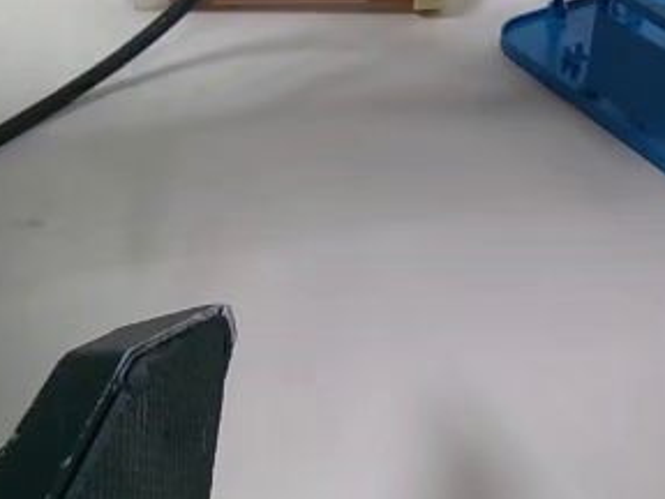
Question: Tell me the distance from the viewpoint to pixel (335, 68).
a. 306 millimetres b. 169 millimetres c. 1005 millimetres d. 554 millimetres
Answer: a

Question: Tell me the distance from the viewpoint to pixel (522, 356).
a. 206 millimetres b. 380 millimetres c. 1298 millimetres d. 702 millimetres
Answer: a

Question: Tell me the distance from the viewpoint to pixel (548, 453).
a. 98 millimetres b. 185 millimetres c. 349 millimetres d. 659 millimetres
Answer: b

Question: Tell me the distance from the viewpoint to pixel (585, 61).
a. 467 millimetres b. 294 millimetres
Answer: b

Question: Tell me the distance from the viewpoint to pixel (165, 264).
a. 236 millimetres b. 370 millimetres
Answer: a

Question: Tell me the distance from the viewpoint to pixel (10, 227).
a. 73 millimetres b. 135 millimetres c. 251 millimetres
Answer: c

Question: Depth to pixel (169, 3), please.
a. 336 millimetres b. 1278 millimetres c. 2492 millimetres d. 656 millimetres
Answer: a

